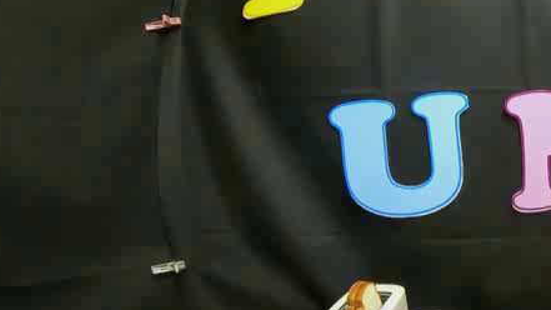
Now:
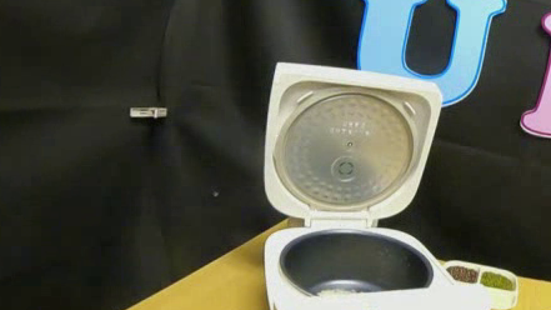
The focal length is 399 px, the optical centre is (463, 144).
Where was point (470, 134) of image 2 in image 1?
[473, 227]
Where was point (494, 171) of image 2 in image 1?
[506, 254]
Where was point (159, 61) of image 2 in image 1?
[162, 217]
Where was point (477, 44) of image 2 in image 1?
[453, 145]
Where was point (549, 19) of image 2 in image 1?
[510, 103]
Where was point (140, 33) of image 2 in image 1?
[135, 190]
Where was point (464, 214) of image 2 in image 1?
[494, 300]
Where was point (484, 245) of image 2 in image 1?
out of view
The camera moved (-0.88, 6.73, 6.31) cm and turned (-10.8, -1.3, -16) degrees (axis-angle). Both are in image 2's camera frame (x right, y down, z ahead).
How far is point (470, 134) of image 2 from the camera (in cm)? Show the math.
Match in image 1: (473, 227)
Lens distortion: too large to triangulate
Depth by eye ≈ 86.9 cm
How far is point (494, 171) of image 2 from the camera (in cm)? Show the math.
Match in image 1: (506, 254)
Lens distortion: too large to triangulate
Depth by eye ≈ 87.6 cm
